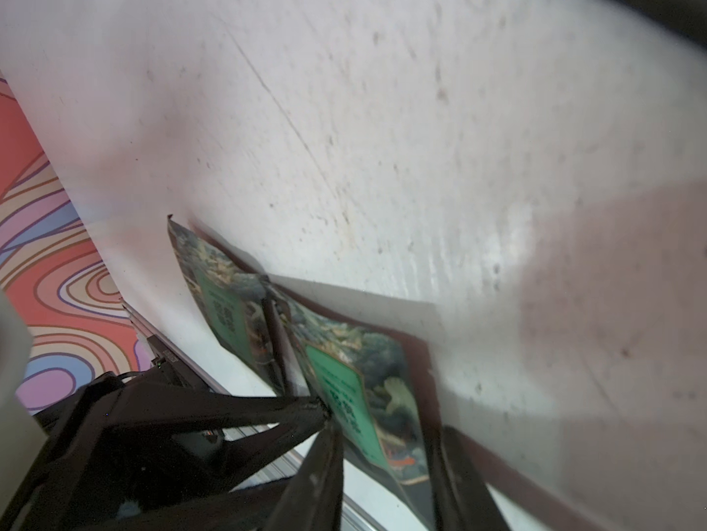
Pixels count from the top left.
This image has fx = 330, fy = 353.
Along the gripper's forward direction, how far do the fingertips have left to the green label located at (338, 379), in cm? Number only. 2.7
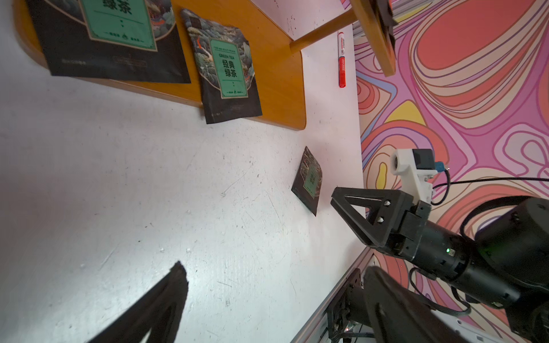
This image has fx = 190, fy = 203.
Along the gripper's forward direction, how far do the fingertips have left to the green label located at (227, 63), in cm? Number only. 15.1
